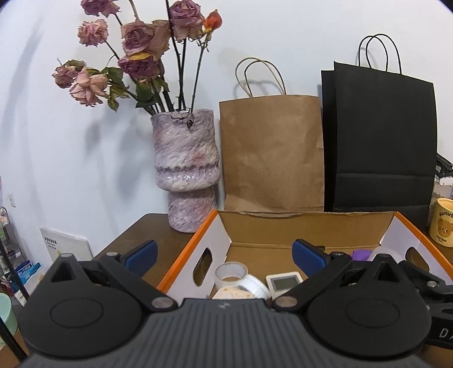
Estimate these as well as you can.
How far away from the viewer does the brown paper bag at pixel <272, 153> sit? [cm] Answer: 38.9 centimeters
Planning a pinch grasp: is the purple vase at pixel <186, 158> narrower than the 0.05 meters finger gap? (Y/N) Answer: N
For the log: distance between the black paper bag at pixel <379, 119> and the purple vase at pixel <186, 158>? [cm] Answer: 35.8 centimeters
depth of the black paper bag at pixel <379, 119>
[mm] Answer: 287 millimeters
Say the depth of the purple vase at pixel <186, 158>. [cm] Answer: 36.3 centimeters
